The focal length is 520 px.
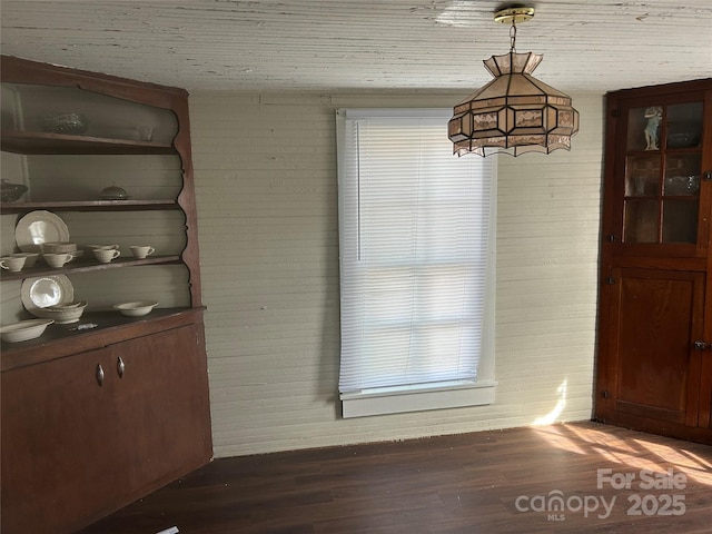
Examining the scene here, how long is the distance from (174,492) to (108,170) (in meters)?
1.80

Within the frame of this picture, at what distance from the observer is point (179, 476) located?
2.94 meters

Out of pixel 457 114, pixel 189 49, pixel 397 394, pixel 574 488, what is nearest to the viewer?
pixel 457 114

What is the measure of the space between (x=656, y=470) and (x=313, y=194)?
250cm

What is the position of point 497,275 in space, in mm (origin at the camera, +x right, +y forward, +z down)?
(913, 3316, 54)

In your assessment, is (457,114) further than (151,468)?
No

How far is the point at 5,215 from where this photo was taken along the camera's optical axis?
8.19 feet

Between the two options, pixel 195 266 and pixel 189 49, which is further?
pixel 195 266

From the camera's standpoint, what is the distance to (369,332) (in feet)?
10.4

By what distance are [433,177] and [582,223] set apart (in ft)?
3.54

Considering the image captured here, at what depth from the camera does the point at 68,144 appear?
8.16 ft

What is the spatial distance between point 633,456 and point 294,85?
114 inches

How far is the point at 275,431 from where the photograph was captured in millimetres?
3215

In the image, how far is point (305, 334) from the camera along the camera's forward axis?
317 cm

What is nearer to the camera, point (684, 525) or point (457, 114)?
point (457, 114)

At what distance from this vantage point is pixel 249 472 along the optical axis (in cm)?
300

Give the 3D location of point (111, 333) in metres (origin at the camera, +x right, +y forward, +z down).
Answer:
(-1.22, 2.57, 0.33)

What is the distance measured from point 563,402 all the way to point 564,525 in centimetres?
122

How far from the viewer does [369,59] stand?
7.70 feet

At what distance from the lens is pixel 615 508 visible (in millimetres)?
2543

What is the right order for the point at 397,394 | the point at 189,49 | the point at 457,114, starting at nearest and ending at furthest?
the point at 457,114 < the point at 189,49 < the point at 397,394

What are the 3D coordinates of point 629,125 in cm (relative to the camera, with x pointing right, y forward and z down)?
(172, 324, -89)

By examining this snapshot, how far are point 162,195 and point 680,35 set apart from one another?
262 centimetres
